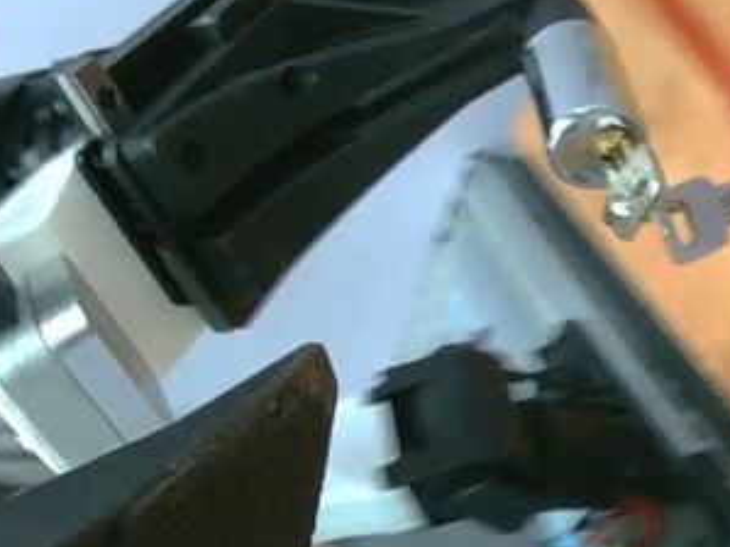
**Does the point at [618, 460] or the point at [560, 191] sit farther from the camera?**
The point at [560, 191]

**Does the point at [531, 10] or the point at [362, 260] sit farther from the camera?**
The point at [362, 260]

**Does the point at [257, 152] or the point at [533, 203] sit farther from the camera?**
The point at [533, 203]

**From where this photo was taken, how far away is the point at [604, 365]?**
631 millimeters

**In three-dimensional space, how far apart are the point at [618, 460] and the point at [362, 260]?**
351 millimeters

